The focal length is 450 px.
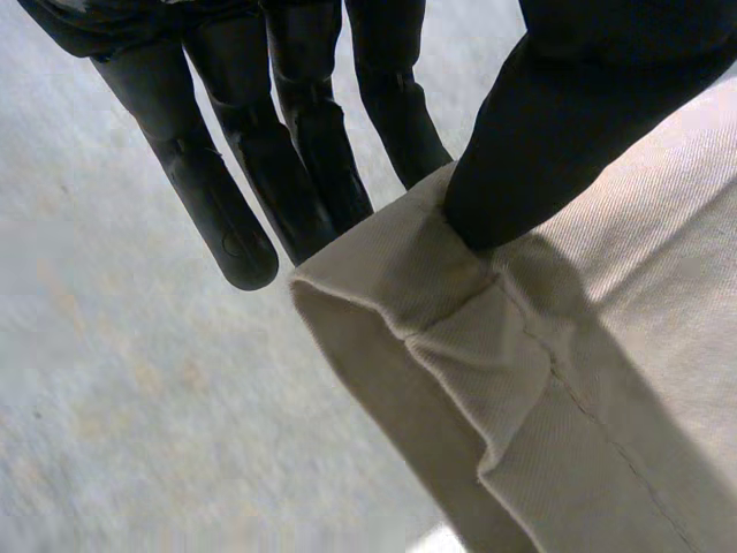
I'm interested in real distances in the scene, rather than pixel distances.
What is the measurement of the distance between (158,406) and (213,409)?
76 millimetres

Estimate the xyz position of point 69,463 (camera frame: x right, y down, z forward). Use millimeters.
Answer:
(-404, 247, 603)

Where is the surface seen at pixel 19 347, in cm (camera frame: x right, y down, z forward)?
(-47.5, 9.1, 60.6)

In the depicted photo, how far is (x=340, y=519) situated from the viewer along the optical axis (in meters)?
0.674

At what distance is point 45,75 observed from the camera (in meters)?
0.659

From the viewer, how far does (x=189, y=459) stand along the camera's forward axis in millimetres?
638

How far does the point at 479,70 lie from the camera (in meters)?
0.837

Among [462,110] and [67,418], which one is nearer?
[67,418]

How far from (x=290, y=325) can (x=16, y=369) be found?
0.369 meters

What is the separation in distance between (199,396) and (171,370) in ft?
0.184

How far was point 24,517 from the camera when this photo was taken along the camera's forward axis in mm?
585

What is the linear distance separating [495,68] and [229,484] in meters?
0.844

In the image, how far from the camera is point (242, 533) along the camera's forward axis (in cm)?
64.1

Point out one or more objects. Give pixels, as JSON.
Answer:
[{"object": "stitched hem", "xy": [507, 380]}]

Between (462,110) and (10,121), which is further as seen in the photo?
(462,110)

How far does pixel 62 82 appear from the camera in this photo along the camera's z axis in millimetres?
663

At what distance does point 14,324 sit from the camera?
609mm
